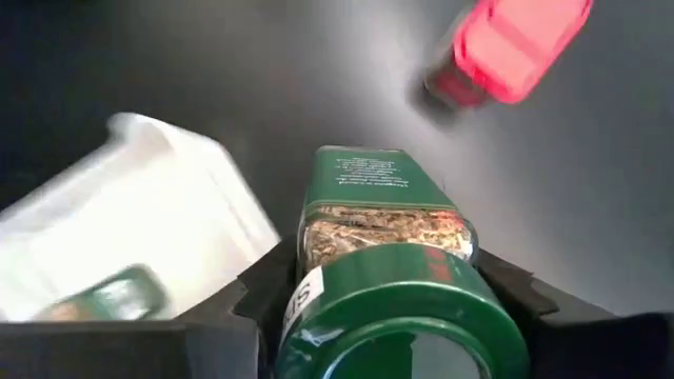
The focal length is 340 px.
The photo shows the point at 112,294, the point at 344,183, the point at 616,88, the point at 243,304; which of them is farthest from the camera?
the point at 616,88

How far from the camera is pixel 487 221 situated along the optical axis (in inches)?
10.73

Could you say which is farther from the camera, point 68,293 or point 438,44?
point 68,293

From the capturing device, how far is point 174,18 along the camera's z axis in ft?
0.839

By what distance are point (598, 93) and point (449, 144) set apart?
0.388ft

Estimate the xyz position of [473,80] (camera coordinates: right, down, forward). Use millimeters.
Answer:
(71, -61, 186)

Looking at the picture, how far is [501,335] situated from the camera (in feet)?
0.202

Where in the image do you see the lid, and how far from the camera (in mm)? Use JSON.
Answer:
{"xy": [405, 290], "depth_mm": 60}

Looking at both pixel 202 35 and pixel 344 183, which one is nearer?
pixel 344 183

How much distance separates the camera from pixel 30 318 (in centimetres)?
25.3

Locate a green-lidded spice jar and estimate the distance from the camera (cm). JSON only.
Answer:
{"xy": [390, 305], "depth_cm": 6.1}

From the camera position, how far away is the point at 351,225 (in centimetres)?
8.3

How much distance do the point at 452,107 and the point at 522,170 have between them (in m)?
0.074

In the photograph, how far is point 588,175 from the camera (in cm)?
26.6

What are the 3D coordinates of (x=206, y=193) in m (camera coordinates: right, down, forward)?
(-0.107, 0.000, 0.268)

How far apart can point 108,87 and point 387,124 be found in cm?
21.8

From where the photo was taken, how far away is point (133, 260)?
0.280m

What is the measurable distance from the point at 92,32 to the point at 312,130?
183 millimetres

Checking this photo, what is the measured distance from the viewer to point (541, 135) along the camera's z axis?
0.861 feet
